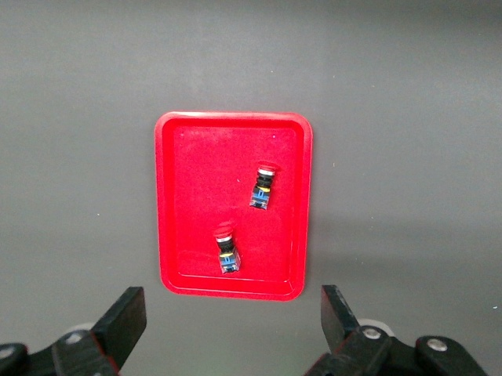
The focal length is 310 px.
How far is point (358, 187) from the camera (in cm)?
53.1
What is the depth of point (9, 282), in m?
0.63
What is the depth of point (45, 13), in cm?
52.5
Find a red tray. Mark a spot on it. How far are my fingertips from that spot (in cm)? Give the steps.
Where the fingertips would meet: at (234, 306), depth ≈ 16.4 cm
Red tray: at (209, 153), depth ≈ 54.3 cm
Ahead = object depth − fingertip depth = 54.3 − 16.4 = 37.9 cm
Right of the fingertips ≈ -6.7 cm
Down from the fingertips ≈ -13.0 cm
Straight-line distance = √(ahead² + right² + down²) = √(37.9² + (-6.7)² + (-13.0)²) = 40.6 cm
